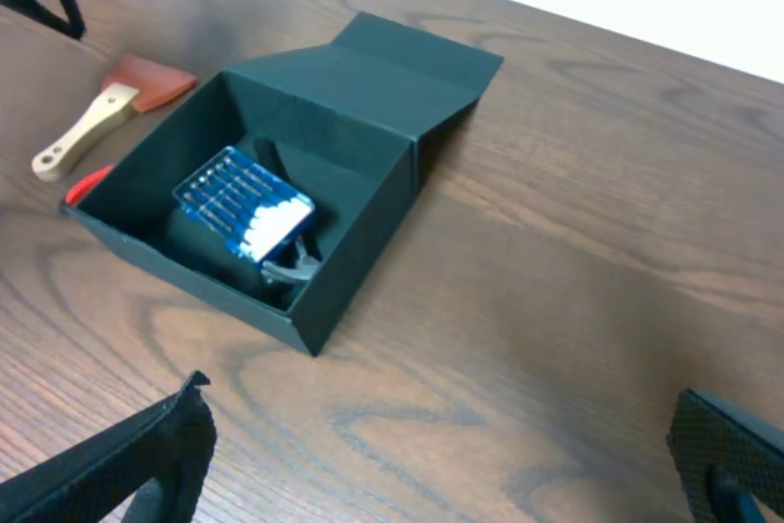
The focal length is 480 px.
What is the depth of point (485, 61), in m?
0.578
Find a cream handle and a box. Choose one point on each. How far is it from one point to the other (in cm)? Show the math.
Cream handle: at (110, 110), depth ≈ 48.8 cm
Box: at (350, 100), depth ≈ 43.8 cm
Offset across the image ≈ 25.6 cm
Depth offset = 48.8 − 43.8 = 5.0 cm
Straight-line distance = √(offset across the image² + depth offset²) = √(25.6² + 5.0²) = 26.1 cm
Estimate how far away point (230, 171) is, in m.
0.438
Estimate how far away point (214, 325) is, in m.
0.393
